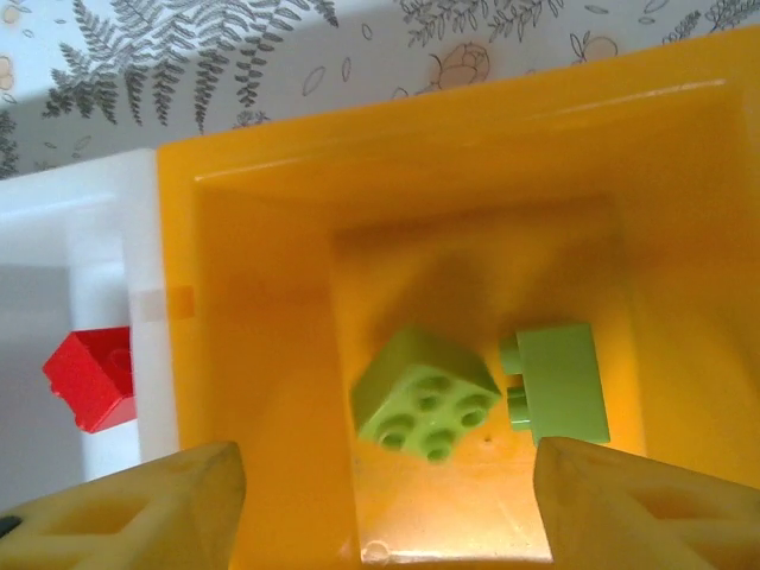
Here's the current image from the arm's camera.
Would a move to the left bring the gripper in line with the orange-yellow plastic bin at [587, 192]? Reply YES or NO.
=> NO
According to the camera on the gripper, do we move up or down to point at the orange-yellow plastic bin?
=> Up, in its own frame.
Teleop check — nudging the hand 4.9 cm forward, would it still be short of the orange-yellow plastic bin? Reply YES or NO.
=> YES
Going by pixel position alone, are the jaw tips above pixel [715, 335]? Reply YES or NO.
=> NO.
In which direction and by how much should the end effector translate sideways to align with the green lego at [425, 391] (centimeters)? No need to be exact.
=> About 1 cm right, I think.
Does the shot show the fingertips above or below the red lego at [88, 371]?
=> In the shot, the fingertips are below the red lego at [88, 371].
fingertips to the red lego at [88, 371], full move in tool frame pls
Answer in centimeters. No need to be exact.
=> Move 10 cm left, 2 cm down and 6 cm forward.
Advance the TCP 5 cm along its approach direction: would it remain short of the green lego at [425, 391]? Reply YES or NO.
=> NO
